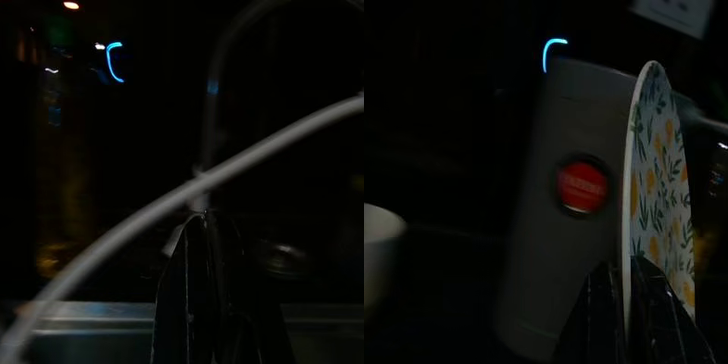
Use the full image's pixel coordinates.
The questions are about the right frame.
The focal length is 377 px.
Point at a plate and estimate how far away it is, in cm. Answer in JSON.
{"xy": [660, 185], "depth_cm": 19.2}
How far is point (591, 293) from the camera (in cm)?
8.7
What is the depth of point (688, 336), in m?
0.076
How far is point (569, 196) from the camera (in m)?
0.266
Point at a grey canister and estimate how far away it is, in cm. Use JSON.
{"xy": [564, 205], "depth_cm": 26.8}
